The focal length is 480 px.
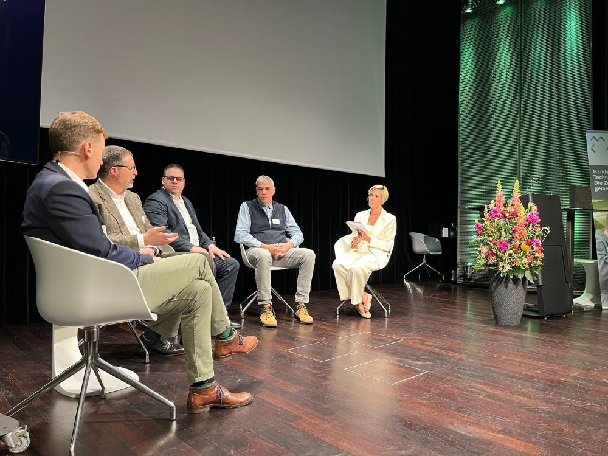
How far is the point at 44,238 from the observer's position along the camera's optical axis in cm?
180

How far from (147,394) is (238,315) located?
7.51 ft

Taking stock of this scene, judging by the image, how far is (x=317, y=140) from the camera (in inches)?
233

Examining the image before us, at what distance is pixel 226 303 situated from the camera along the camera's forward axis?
12.6 ft

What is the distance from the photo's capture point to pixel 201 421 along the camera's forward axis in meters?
2.05

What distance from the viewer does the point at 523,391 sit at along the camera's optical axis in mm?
2420

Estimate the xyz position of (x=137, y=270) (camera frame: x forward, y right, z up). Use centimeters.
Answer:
(192, -67, -17)

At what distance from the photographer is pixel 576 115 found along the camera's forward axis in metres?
6.35

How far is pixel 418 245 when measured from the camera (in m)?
7.55

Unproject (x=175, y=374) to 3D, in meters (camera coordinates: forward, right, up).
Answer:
(2.70, -0.73, -0.83)

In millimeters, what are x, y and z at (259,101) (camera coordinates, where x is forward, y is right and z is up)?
(5246, -484, 1385)

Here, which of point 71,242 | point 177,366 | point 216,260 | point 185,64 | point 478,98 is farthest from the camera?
point 478,98

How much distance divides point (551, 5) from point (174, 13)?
17.2ft

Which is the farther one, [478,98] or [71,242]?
[478,98]

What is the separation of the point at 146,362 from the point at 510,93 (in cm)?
640

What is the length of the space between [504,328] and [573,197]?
1.92 meters

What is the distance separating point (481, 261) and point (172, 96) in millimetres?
3194

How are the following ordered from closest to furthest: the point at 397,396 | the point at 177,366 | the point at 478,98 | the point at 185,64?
the point at 397,396, the point at 177,366, the point at 185,64, the point at 478,98

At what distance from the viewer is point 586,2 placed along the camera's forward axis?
20.7 feet

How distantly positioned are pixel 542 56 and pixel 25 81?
642 cm

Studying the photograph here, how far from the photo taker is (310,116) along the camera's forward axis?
580 cm

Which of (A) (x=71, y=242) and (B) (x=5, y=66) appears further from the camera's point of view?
(B) (x=5, y=66)
